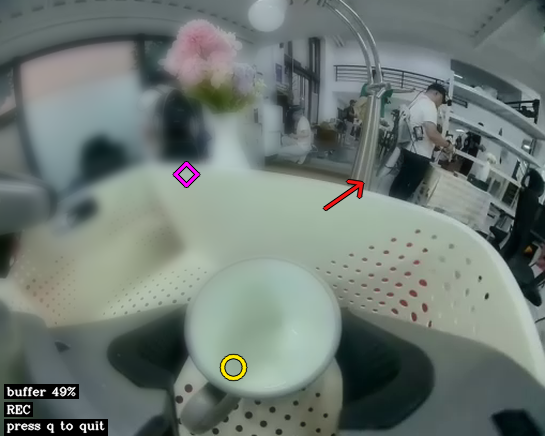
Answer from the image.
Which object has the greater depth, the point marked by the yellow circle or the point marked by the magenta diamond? The point marked by the magenta diamond
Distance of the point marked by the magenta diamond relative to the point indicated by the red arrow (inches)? Approximately 10.1 in
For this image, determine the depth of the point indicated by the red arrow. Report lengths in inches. Approximately 9.9 in
